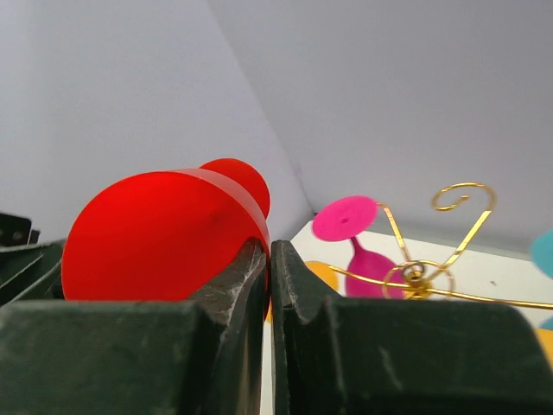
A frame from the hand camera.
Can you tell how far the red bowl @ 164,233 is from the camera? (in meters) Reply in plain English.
In camera coordinates, the red bowl @ 164,233 has a depth of 0.140 meters.
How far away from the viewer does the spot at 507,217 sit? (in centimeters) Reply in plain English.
The camera sees the spot at 507,217 at a depth of 63.4 centimeters.
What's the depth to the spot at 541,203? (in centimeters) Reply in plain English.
The camera sees the spot at 541,203 at a depth of 57.3 centimeters.
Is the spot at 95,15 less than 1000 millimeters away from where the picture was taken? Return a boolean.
true
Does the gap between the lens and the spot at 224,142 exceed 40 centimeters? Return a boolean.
true
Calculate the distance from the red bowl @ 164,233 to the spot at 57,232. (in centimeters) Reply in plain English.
The direct distance between the red bowl @ 164,233 and the spot at 57,232 works out to 62.3 centimeters.
